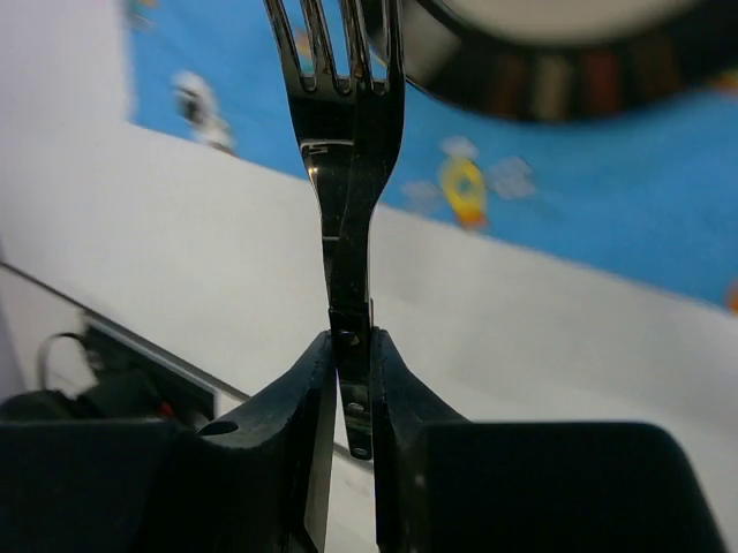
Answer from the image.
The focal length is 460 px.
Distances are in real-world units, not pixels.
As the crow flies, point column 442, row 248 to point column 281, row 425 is nineteen centimetres.
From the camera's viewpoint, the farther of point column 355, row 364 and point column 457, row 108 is point column 457, row 108.
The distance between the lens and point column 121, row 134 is thirty-four centimetres.
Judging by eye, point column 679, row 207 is nineteen centimetres from the camera.
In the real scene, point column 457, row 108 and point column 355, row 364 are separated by fifteen centimetres, point to point.
